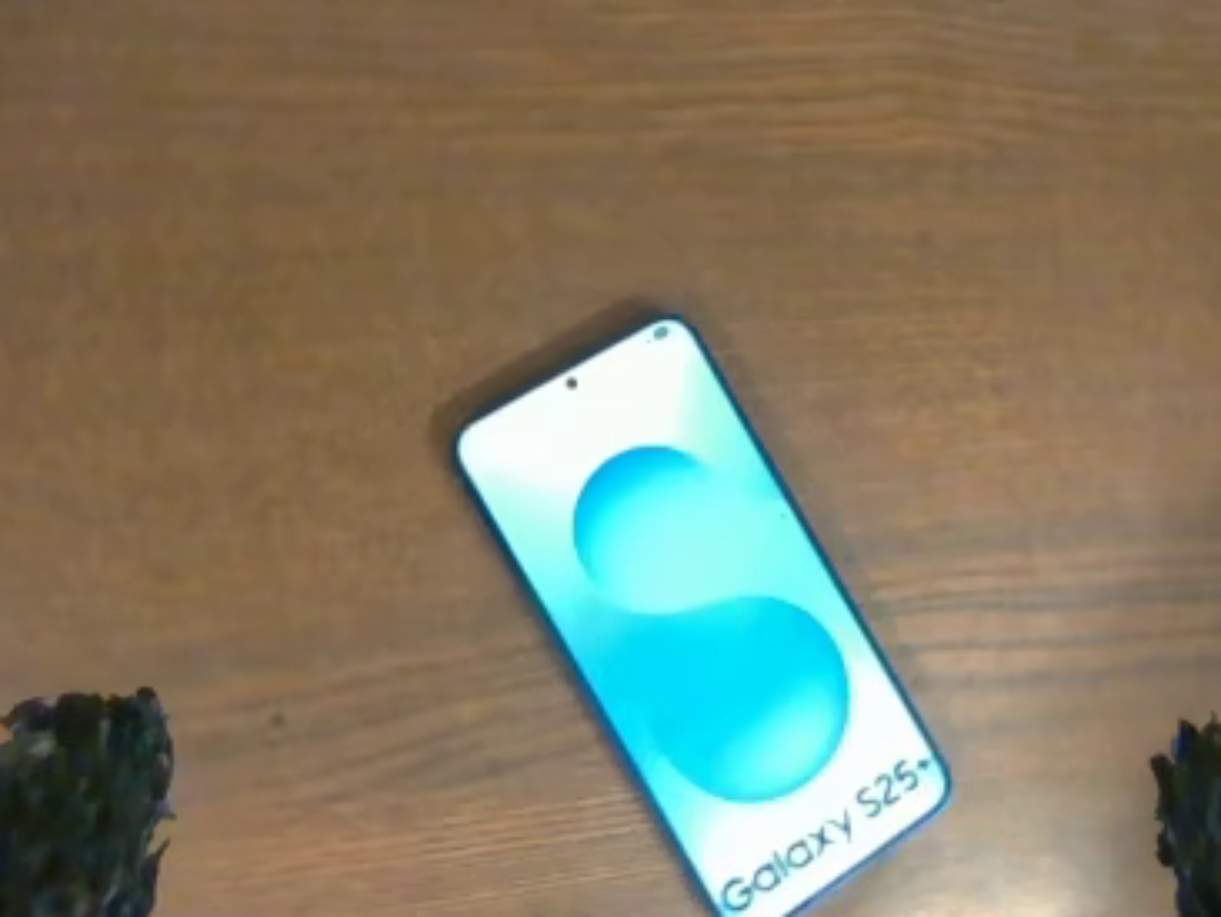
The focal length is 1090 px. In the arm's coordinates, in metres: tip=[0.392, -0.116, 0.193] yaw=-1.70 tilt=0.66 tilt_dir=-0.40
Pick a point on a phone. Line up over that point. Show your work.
Phone: at (768, 735)
Spot straight below the gripper: (529, 645)
Error right in the image: about 0.064 m
Error up in the image: about -0.023 m
Image right, in the arm's axes = (cos(yaw), sin(yaw)) = (cos(-1.70), sin(-1.70)) = (-0.129, -0.992)
Image up, in the arm's axes = (-sin(yaw), cos(yaw)) = (0.992, -0.129)
Move = error right * image right + error up * image up = 0.064 * (-0.129, -0.992) + (-0.023) * (0.992, -0.129) = (-0.031, -0.061) m
New position = tip + move = (0.392, -0.116) + (-0.031, -0.061) = (0.361, -0.177) m
Length of the move = sqrt((-0.031)^2 + (-0.061)^2) = 0.068 m
Lined up already (within 0.02 m)? 0.068 >= 0.02, so no
